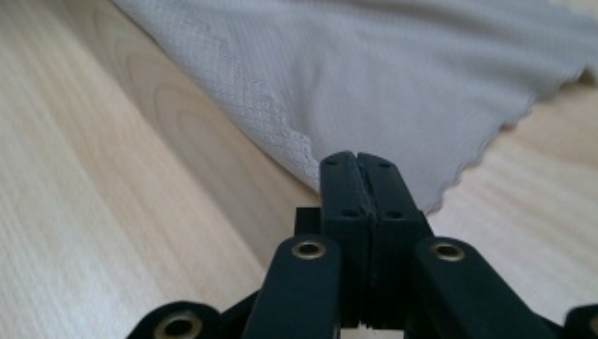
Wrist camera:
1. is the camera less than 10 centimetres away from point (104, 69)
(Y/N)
N
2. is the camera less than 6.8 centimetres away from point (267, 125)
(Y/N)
N
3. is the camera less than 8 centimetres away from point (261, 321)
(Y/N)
Y
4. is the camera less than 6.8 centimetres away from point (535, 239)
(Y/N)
N
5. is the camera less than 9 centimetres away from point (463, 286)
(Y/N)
Y
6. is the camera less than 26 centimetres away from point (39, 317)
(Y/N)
Y
